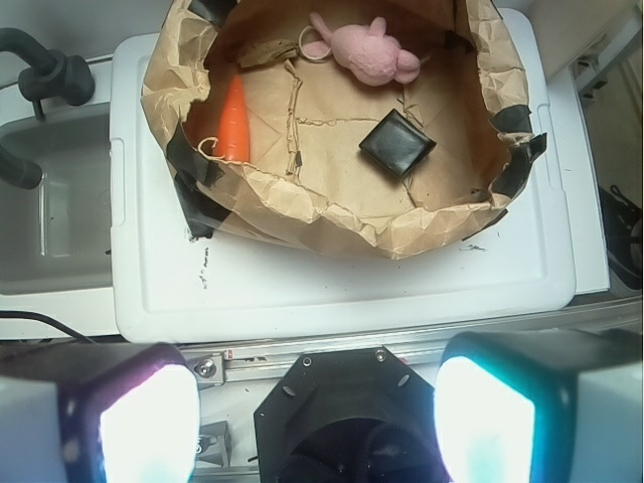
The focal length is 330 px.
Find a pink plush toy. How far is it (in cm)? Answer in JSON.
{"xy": [367, 52], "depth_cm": 26.7}
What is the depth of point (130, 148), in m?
0.31
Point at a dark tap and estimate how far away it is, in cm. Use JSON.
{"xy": [46, 71], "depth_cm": 27.6}
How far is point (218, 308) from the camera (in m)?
0.29
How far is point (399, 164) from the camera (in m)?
0.27
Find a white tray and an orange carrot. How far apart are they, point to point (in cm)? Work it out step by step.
White tray: pixel (332, 287), depth ≈ 29.1 cm
Orange carrot: pixel (232, 121), depth ≈ 28.5 cm
Difference in the image plane ≈ 16.8 cm
Depth difference = 29.1 - 28.5 = 0.6 cm
Distance = √(difference in the image plane² + depth difference²) = √(16.8² + 0.6²) = 16.8 cm
